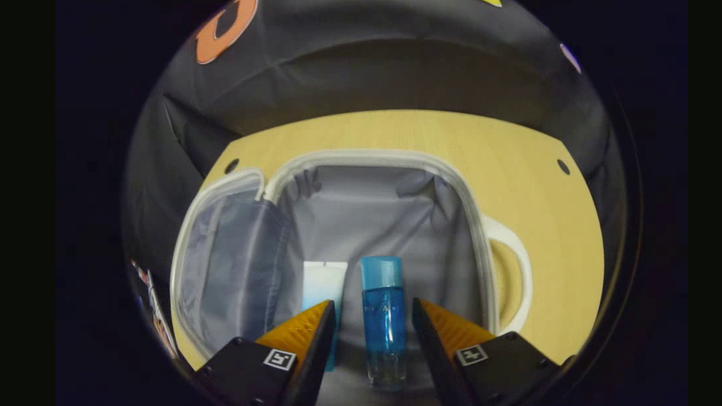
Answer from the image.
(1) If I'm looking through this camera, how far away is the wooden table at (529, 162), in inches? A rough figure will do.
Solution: around 13 inches
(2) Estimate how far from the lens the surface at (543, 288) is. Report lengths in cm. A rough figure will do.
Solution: around 19 centimeters
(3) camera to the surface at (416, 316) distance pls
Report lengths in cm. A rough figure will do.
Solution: around 12 centimeters
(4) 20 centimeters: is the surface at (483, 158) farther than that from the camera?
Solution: yes
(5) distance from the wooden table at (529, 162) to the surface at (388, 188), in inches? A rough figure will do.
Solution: around 13 inches
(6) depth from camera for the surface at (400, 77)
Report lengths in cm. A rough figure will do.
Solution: around 45 centimeters
